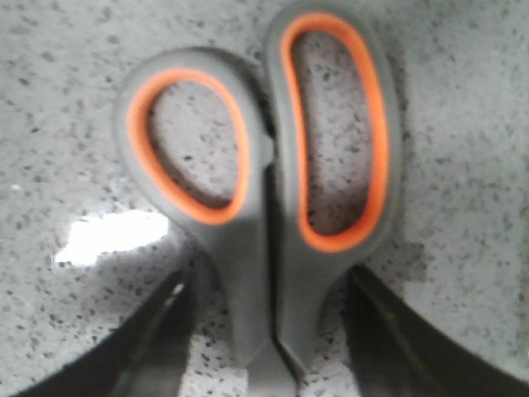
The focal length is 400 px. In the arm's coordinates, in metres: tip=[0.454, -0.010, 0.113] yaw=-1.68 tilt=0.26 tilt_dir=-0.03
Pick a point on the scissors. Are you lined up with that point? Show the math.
Scissors: at (232, 231)
Spot straight below the gripper: (270, 299)
Offset right in the picture ≈ -0.010 m
Offset up in the picture ≈ 0.020 m
Picture right, in the arm's axes = (cos(yaw), sin(yaw)) = (cos(-1.68), sin(-1.68)) = (-0.109, -0.994)
Picture up, in the arm's axes = (-sin(yaw), cos(yaw)) = (0.994, -0.109)
Move = offset right * picture right + offset up * picture up = -0.010 * (-0.109, -0.994) + 0.020 * (0.994, -0.109) = (0.021, 0.008) m
Target = tip + move = (0.454, -0.010) + (0.021, 0.008) = (0.475, -0.002) m
Length of the move = sqrt(0.021^2 + 0.008^2) = 0.022 m
Lined up (within 0.02 m)? 0.022 >= 0.02, so no
